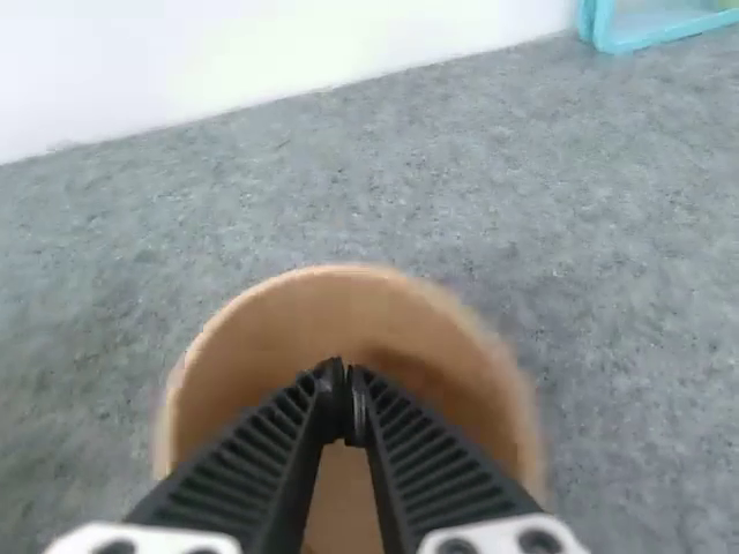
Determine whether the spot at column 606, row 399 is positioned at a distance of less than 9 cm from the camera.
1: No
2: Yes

1

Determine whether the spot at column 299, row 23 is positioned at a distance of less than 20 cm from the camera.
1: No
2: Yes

1

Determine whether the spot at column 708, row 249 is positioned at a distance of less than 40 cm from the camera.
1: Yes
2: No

1

